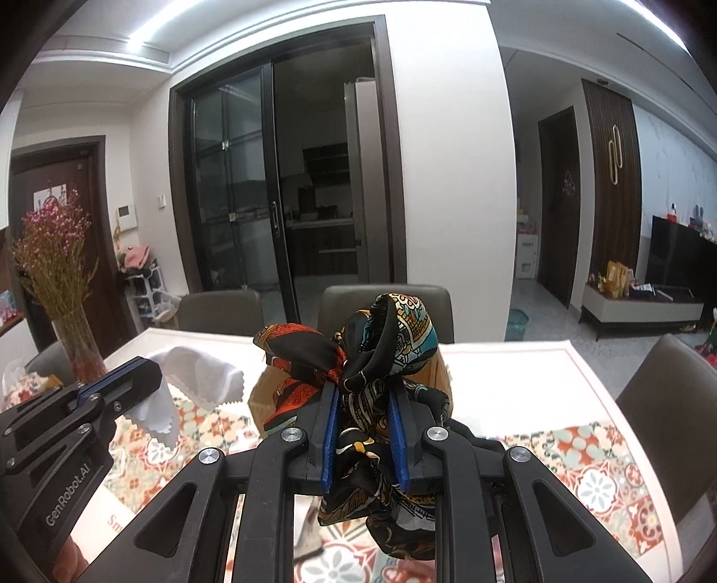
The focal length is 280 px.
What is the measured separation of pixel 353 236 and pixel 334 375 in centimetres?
338.6

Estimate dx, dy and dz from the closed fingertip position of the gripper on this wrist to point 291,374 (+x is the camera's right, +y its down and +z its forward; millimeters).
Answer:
(-39, -2, 10)

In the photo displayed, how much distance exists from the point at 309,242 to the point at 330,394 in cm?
358.0

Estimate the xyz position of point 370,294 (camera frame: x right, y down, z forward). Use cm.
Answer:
(2.1, -4.0, 76.2)

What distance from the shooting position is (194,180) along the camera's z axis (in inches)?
60.63

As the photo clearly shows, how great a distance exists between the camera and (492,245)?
130.4cm

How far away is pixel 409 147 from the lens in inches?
46.84

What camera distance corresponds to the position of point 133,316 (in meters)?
1.70

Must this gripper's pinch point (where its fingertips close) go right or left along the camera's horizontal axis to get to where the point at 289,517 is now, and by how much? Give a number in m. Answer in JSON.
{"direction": "left", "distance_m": 0.019}

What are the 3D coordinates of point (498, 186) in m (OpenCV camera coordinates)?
(0.681, -0.618, 1.175)

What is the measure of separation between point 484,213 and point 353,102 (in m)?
1.02

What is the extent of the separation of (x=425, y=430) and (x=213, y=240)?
6.691 ft

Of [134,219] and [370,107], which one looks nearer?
[370,107]

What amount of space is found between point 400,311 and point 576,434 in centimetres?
47.2

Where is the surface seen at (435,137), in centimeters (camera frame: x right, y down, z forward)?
(36.0, -84.4, 114.1)

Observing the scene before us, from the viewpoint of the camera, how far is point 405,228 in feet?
4.48

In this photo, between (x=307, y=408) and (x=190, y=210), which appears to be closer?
(x=307, y=408)

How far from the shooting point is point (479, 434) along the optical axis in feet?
1.28

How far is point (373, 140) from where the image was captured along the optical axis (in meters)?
1.35

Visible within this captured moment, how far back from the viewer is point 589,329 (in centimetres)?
190.9

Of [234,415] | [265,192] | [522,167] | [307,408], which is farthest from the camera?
[522,167]

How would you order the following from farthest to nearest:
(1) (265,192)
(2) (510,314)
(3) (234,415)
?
(2) (510,314) > (1) (265,192) > (3) (234,415)

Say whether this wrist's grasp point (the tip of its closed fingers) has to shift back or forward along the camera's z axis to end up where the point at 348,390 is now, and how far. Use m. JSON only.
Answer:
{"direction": "back", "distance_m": 0.025}

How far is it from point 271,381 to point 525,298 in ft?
9.89

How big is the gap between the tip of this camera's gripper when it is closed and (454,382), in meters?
0.45

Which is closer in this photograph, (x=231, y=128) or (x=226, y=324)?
(x=226, y=324)

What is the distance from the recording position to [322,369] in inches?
4.72
